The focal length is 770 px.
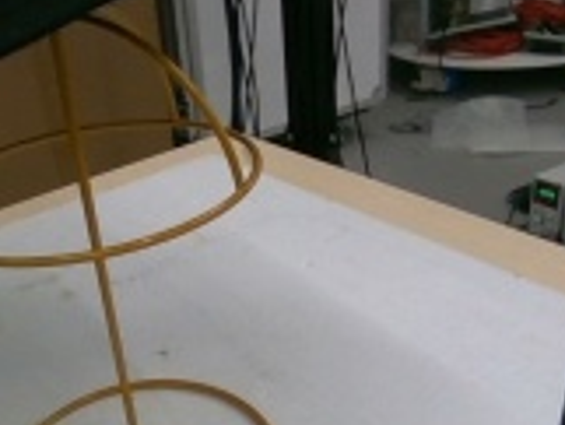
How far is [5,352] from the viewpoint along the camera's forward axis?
52.7 cm

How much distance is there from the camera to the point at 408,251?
634 mm

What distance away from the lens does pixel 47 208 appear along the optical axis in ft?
2.55

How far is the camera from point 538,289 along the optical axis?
567 millimetres

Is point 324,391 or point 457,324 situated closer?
point 324,391

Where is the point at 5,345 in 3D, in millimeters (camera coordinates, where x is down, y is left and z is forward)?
(98, 205, 537)

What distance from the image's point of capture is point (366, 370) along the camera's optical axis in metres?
0.49

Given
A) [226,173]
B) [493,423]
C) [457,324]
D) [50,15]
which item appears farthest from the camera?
[226,173]

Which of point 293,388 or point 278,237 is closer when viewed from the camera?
point 293,388

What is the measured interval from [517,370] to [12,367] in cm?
32.8

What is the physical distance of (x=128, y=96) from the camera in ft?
6.96

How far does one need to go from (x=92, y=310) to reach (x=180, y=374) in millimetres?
118

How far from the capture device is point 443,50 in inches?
131.88

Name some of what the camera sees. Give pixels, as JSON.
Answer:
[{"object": "thin yellow wire hat stand", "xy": [100, 205]}]

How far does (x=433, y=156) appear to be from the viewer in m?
2.72

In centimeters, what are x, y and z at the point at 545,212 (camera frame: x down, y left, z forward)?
(0.9, -63.8, 209.0)

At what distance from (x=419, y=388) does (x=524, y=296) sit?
0.13m

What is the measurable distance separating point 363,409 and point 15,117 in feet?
5.81
